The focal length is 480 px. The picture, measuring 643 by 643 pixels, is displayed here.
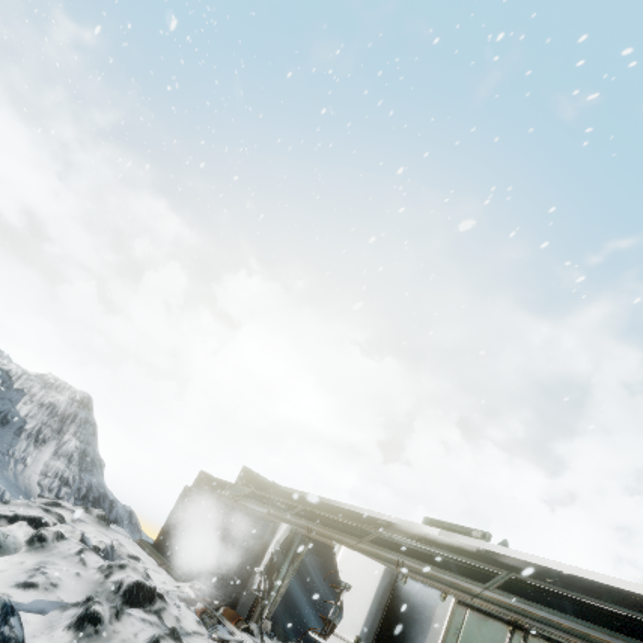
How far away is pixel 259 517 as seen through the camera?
46.9 feet

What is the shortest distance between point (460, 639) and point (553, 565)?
3964 millimetres

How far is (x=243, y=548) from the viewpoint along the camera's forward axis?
13883mm

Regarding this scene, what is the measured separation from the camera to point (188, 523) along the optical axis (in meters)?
17.4

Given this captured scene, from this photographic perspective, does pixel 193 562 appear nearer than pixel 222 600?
No

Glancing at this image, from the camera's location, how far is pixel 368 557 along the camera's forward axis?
9.86 meters

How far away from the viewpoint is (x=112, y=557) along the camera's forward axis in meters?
12.7

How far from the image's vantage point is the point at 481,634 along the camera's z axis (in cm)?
772

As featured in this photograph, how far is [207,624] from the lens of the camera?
1020cm

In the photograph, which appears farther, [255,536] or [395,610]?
[255,536]

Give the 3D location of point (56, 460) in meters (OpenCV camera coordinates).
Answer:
(-11.64, 6.19, 19.43)

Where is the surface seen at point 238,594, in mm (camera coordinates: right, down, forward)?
(-2453, 8036, 13083)

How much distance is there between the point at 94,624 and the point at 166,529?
11.9 m

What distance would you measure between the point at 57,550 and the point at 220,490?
807cm

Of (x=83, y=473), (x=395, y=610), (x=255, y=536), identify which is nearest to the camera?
(x=395, y=610)

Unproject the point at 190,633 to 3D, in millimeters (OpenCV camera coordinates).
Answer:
(-2923, 6970, 9750)

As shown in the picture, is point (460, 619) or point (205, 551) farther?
point (205, 551)

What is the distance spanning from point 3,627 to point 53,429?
16079mm

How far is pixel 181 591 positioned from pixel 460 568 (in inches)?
330

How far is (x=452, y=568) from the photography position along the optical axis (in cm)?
1466

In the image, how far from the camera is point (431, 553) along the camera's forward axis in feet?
38.0

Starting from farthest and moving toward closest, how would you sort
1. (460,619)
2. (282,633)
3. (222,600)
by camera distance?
1. (282,633)
2. (222,600)
3. (460,619)

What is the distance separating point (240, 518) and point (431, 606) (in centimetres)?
796
